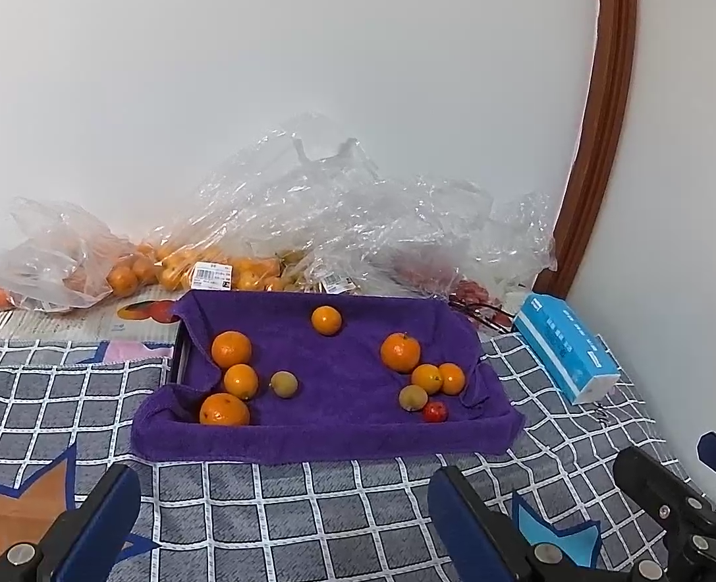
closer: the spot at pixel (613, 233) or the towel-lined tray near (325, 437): The towel-lined tray near (325, 437).
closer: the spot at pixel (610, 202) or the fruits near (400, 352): The fruits near (400, 352).
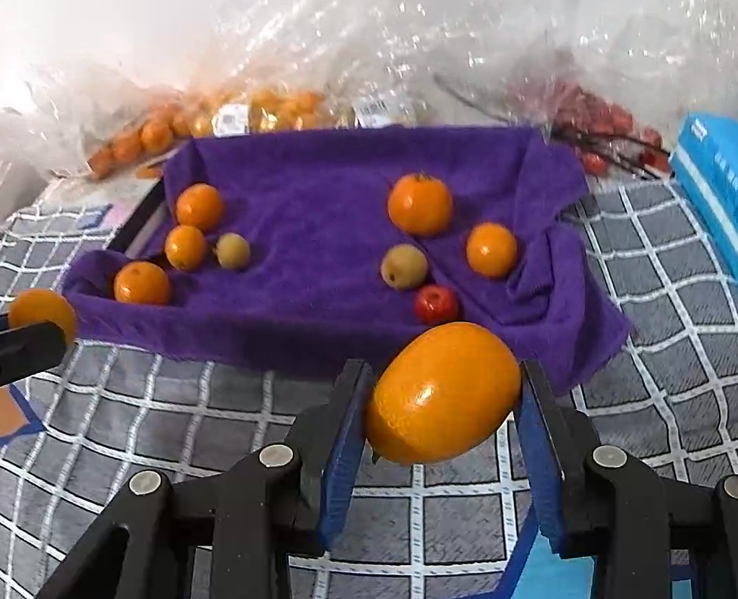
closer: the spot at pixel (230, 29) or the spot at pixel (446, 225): The spot at pixel (446, 225).
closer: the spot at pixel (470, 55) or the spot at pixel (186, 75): The spot at pixel (470, 55).
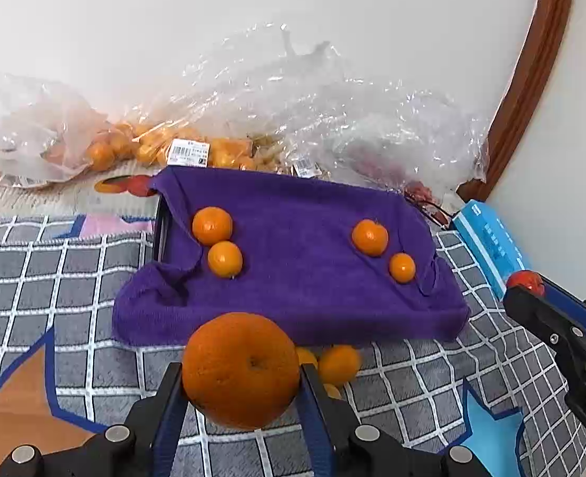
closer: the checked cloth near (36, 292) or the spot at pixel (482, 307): The checked cloth near (36, 292).
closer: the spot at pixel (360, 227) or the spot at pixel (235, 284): The spot at pixel (235, 284).
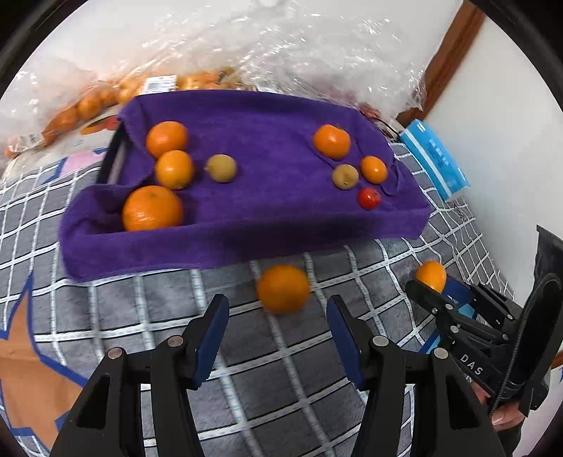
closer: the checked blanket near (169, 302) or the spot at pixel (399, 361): The spot at pixel (399, 361).
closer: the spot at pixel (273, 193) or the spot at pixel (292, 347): The spot at pixel (292, 347).
